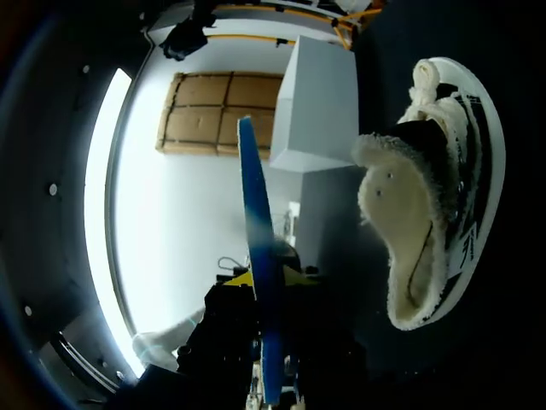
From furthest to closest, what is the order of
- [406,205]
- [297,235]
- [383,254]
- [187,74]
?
[187,74] > [297,235] > [383,254] > [406,205]

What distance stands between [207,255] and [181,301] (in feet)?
2.154

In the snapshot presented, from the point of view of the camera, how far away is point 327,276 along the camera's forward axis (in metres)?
0.390

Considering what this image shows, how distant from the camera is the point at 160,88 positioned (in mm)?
1327

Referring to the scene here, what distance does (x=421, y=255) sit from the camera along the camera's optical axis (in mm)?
124

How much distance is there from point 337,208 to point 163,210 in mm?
1528

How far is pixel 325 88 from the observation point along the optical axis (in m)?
0.296

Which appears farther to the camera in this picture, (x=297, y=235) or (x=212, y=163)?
(x=212, y=163)

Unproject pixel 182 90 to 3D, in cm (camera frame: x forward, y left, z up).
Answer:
(129.5, 84.4, 104.8)

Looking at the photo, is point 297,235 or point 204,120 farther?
point 204,120

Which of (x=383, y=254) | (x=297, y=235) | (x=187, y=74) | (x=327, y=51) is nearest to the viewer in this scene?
(x=383, y=254)

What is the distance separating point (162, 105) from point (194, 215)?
114.5 cm

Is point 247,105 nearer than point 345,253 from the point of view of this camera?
No

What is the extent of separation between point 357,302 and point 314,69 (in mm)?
446

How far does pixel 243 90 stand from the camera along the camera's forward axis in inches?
52.73

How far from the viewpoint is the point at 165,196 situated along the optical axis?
141.5cm

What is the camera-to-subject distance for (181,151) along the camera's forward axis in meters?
1.381

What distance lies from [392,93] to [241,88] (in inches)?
58.05

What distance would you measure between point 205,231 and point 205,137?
0.801 m

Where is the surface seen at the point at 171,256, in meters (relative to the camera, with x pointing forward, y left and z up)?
(1.450, 0.939, -0.502)

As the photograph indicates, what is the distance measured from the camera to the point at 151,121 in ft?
4.419

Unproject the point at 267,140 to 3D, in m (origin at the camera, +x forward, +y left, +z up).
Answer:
(1.374, 0.042, 0.490)

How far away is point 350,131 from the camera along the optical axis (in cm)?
31.3
